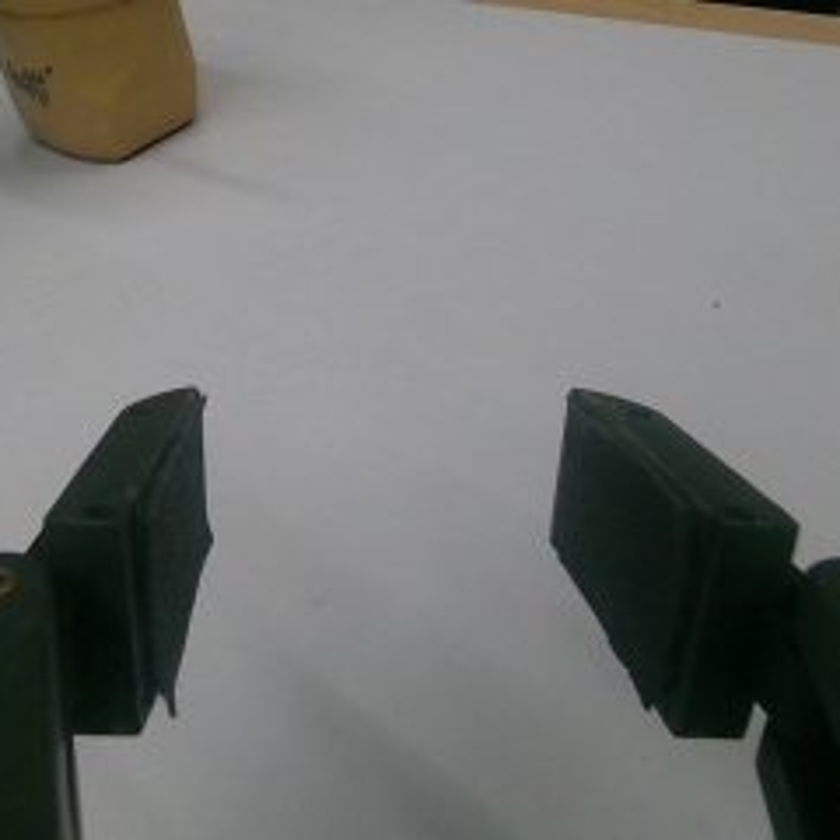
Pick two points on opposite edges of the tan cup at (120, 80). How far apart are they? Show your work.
True span ~ 7.5 cm
Edges: (5, 80), (194, 80)
Span in the image = 194 - 5 = 189 px
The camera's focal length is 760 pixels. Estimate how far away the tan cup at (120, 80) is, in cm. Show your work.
Depth = focal length * true span / span in the image = 760 * 7.5 / 189 = 30.2 cm
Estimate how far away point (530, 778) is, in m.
0.130
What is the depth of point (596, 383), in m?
0.192
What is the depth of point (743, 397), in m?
0.183
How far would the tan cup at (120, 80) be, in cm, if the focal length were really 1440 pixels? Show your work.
Depth = focal length * true span / span in the image = 1440 * 7.5 / 189 = 57.1 cm
